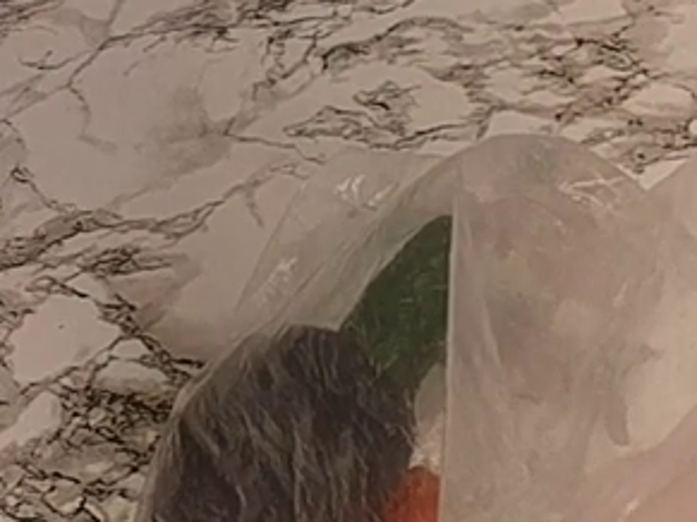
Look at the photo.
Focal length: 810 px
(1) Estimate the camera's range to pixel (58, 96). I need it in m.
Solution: Looks like 0.431 metres.
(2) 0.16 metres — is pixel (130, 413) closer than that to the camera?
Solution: No
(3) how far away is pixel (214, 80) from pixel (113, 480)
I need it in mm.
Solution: Straight line: 215 millimetres.
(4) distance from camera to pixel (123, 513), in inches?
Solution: Close to 13.7 inches.
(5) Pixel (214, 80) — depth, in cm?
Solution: Approximately 43.2 centimetres.
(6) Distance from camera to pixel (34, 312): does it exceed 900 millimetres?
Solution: No
